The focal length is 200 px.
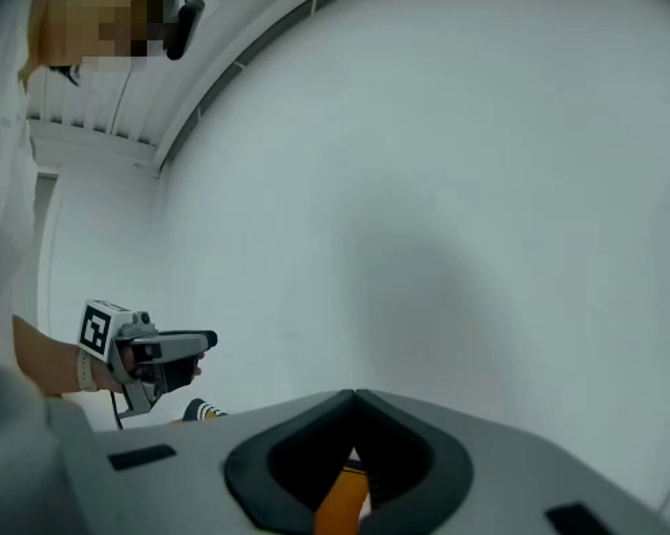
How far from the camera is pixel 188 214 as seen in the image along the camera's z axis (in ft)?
3.75

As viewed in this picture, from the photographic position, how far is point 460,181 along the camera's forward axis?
0.36m

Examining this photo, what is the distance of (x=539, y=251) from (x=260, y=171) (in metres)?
0.86

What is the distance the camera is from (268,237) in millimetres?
660

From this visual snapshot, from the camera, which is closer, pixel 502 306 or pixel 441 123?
pixel 502 306

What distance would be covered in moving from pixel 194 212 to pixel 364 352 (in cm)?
121.3

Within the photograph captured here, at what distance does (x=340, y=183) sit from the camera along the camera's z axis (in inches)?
20.52

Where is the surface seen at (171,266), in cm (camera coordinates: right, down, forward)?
(-113.1, -3.7, 123.1)

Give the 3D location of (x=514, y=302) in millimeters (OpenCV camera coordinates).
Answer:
(319, 54, 282)

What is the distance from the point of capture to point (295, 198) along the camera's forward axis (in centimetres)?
60.6

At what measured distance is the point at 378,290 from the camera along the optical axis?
0.43 metres

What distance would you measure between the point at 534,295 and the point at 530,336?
2.90 inches

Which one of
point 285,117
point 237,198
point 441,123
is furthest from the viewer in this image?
point 237,198

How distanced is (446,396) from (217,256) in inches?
37.96

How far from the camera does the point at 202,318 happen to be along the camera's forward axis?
89.7 centimetres

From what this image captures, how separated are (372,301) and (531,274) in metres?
0.32

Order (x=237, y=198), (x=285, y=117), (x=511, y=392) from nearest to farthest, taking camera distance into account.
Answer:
(x=511, y=392) → (x=285, y=117) → (x=237, y=198)

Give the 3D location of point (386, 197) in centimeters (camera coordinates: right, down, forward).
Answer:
(11.4, -16.1, 44.7)

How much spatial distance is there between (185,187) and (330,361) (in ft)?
5.04

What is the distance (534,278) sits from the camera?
0.27m

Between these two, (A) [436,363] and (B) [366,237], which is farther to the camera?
(B) [366,237]

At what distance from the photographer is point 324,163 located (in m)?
0.56

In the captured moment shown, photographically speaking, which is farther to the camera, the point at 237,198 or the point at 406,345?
the point at 237,198
